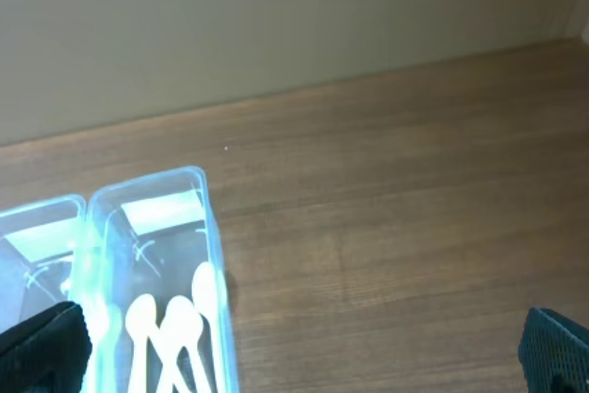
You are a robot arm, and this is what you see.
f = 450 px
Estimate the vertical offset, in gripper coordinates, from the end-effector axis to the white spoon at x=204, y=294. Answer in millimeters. It's 271 mm down.
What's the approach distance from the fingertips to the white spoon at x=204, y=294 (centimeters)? Estimated 32.1 cm.
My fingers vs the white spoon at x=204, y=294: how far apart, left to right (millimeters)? For the white spoon at x=204, y=294: 113 mm left.
